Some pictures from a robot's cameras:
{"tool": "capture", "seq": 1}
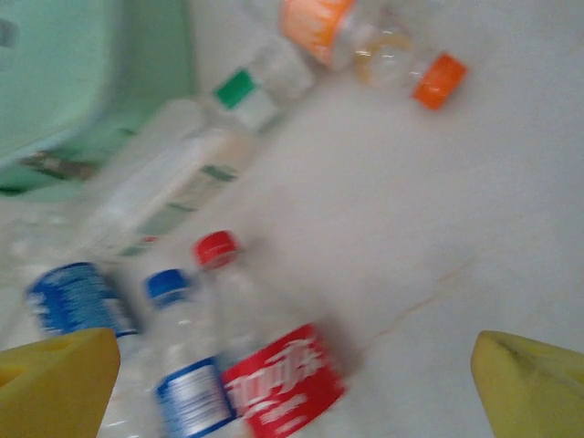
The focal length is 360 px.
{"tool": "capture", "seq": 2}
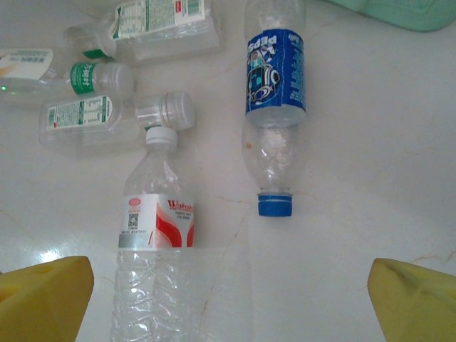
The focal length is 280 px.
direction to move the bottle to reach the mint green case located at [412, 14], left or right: right
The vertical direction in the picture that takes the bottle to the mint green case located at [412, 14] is up.
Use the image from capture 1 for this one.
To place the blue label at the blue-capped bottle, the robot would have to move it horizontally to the right in the image.
